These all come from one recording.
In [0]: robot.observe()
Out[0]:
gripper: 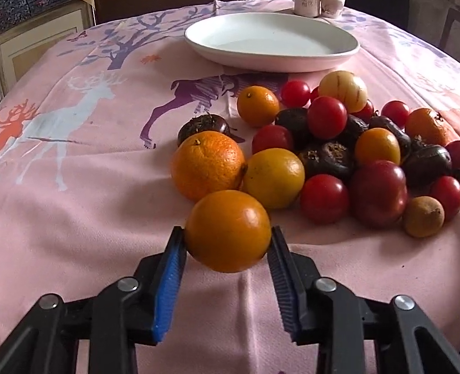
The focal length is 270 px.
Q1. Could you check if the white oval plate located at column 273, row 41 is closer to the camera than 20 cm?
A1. Nope

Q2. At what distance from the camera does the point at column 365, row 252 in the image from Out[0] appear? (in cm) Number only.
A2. 13.6

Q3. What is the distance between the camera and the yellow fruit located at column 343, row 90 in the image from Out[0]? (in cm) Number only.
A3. 18.4

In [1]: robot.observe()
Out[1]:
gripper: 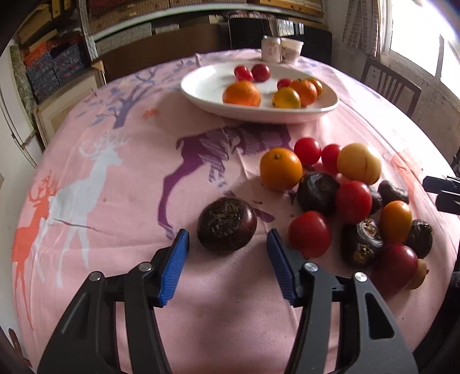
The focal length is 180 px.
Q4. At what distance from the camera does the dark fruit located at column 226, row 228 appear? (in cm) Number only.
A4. 11.0

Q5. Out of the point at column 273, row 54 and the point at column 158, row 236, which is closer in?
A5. point at column 158, row 236

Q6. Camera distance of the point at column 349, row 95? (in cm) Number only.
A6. 28.9

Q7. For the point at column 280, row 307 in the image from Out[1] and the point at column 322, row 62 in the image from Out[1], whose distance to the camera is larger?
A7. point at column 322, row 62 in the image from Out[1]

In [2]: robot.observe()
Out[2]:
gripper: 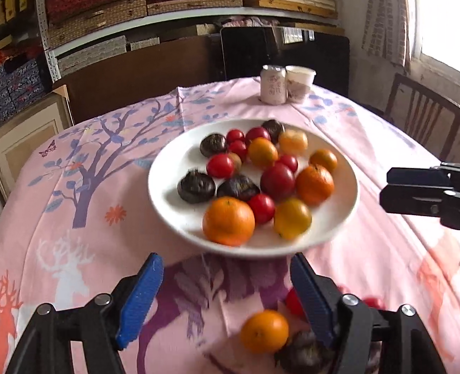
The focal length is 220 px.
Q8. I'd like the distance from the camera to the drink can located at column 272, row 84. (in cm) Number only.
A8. 45.9

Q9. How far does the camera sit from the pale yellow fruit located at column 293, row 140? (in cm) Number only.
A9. 29.3

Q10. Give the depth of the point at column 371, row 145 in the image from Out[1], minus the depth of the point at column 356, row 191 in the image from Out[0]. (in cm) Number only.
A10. 4.1

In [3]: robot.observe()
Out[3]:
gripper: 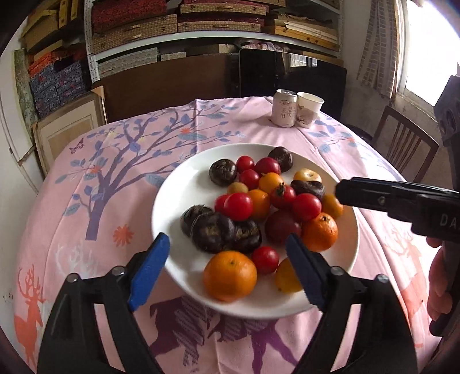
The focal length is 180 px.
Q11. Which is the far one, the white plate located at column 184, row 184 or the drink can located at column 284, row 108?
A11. drink can

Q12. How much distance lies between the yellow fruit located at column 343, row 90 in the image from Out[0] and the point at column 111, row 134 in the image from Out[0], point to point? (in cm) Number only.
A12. 21.2

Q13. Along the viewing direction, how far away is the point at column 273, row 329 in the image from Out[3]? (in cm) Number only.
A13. 13.1

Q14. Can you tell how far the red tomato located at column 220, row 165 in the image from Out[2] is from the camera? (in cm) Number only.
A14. 25.1

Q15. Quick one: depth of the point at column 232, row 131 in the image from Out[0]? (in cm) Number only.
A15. 23.2

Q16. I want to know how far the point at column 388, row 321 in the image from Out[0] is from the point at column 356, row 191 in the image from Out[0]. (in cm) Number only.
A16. 9.5

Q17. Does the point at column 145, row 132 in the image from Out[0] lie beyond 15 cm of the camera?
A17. Yep

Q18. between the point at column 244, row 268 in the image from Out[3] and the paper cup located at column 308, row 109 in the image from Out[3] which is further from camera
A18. paper cup located at column 308, row 109 in the image from Out[3]

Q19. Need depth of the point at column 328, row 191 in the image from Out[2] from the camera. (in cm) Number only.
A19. 22.5

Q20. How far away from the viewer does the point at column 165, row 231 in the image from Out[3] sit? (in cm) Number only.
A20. 18.0

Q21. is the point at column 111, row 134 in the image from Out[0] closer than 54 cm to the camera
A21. Yep

